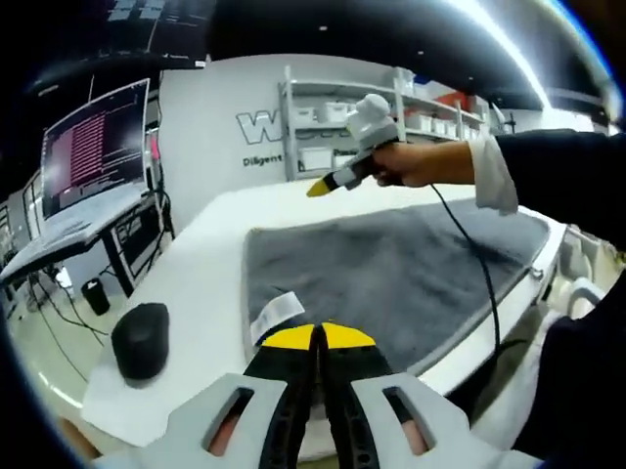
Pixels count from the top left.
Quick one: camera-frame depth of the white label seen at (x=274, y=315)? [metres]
0.16
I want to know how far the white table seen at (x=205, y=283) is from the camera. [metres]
0.24
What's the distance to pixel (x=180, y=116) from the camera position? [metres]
2.05
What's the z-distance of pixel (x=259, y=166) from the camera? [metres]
2.64
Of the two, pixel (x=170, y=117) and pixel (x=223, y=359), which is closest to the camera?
pixel (x=223, y=359)
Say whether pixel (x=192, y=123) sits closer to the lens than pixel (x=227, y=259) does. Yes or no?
no
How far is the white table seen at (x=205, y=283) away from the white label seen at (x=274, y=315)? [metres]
0.13
